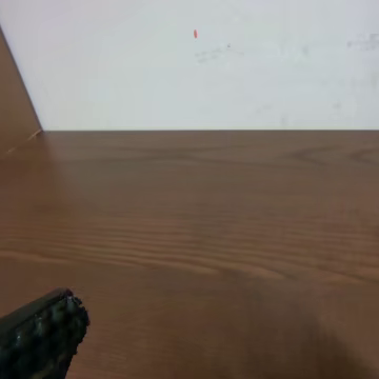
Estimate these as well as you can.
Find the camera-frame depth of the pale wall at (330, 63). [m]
0.514 metres
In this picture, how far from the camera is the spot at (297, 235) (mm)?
356 millimetres
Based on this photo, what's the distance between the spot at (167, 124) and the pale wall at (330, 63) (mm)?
308 millimetres
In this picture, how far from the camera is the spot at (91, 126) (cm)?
71.0 centimetres
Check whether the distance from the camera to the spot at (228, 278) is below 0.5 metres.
Yes
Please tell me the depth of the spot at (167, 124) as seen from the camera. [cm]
65.9 centimetres
